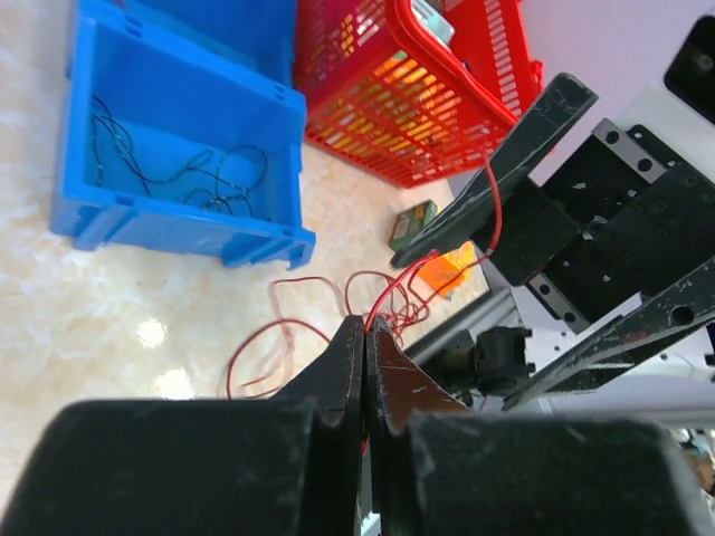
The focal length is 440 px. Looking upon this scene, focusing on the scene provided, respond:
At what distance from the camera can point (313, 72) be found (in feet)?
1.687

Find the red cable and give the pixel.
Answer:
[385,295]

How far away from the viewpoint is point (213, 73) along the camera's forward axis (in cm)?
37.8

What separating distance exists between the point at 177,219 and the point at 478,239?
8.58 inches

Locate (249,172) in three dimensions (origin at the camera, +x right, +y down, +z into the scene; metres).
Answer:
(-0.132, -0.112, 0.508)

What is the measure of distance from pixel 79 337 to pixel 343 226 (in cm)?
34.6

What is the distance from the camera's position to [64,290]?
0.352 meters

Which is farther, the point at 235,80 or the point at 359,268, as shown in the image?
the point at 359,268

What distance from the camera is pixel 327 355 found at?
104mm

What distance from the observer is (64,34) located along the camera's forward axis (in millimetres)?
404

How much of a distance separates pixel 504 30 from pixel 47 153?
63.3 centimetres

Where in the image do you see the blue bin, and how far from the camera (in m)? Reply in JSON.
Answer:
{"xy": [169, 229], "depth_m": 0.356}

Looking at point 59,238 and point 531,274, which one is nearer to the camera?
point 531,274

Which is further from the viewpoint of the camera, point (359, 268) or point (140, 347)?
point (359, 268)

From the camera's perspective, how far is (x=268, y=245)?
1.281ft

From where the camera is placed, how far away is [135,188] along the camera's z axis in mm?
411

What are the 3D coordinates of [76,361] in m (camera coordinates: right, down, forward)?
(-0.229, 0.074, 0.345)

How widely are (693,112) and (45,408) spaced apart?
0.444 metres

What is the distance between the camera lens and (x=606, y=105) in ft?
2.302
